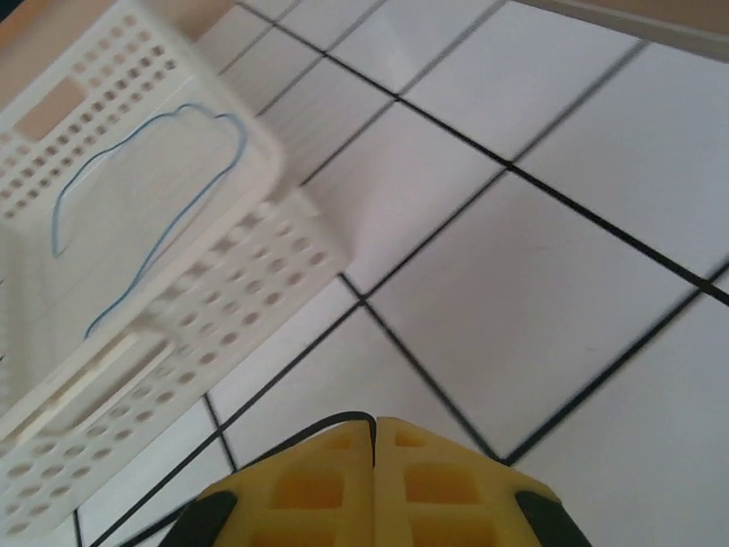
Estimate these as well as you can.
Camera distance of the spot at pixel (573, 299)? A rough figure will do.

The camera is 18 centimetres from the spot at pixel (573, 299).

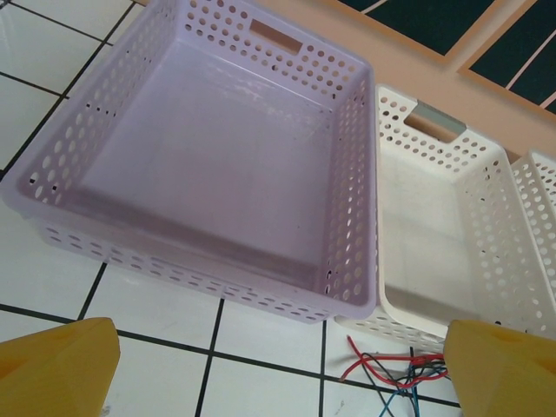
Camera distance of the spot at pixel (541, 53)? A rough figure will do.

The camera is 45 centimetres from the spot at pixel (541, 53).

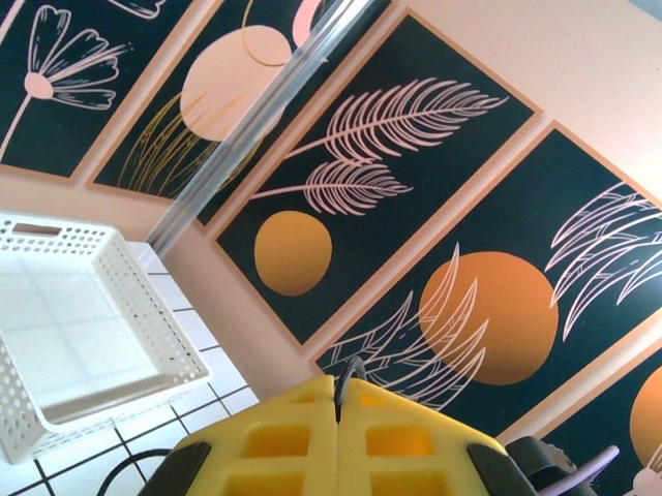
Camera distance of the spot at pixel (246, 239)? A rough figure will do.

The camera is 89 centimetres from the spot at pixel (246, 239).

